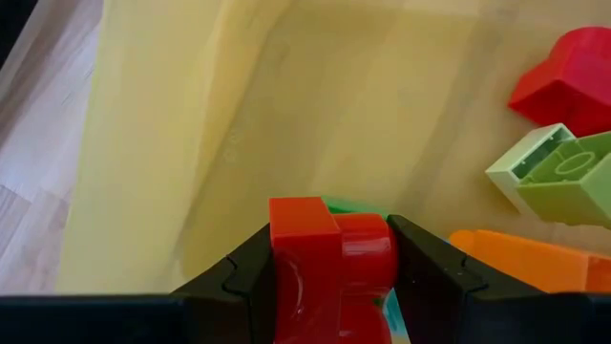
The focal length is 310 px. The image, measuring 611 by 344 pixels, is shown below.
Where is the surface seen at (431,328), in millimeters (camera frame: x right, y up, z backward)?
(29, -36, -73)

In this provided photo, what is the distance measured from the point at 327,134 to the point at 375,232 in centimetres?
8.2

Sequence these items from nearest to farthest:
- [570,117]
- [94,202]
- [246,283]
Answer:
1. [246,283]
2. [570,117]
3. [94,202]

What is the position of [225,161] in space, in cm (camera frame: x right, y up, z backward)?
(-4.3, 0.7, -16.2)

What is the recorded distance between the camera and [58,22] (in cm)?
16.8

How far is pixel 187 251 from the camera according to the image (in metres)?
0.161

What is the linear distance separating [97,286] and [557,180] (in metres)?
0.223

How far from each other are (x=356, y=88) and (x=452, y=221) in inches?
3.28

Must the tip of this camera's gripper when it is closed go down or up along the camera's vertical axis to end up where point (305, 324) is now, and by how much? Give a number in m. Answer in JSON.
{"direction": "down", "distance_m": 0.021}

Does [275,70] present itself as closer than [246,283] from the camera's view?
No

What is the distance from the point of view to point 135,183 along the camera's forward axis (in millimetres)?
163

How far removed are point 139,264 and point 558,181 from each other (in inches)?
7.80

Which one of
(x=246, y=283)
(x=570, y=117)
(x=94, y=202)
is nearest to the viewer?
(x=246, y=283)

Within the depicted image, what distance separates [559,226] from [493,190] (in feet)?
0.120

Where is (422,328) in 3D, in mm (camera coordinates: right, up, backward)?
(29, -39, -77)

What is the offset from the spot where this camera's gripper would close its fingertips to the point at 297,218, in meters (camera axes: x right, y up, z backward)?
(-0.013, 0.007, 0.021)

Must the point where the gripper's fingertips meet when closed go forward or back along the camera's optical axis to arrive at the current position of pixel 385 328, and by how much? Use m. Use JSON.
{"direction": "back", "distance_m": 0.019}

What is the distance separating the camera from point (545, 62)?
14.2cm

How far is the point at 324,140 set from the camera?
6.28 inches

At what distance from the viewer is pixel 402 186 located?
0.513ft

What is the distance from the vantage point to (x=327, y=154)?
15.9cm

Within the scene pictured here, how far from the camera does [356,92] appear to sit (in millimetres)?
159

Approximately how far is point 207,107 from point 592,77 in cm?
17.3

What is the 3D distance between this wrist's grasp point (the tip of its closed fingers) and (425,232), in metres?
0.031

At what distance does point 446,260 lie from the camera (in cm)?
7.2

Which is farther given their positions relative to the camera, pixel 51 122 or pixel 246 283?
pixel 51 122

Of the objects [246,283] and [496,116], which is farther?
[496,116]
